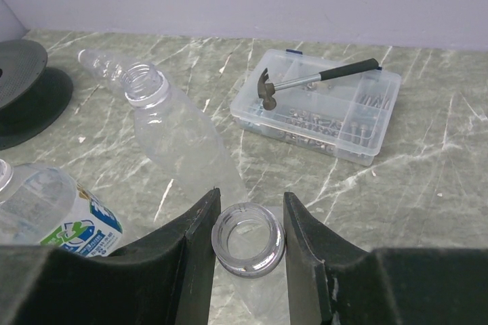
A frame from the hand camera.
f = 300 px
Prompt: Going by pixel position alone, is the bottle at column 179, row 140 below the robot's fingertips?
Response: no

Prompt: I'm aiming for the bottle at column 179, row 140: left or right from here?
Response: left

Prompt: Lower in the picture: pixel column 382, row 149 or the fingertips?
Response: the fingertips

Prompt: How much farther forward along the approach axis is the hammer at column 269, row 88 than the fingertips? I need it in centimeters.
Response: 24.5

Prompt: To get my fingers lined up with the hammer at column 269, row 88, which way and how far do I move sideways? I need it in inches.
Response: 0.5 right

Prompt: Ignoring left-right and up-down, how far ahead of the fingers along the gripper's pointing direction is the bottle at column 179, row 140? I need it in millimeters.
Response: 80

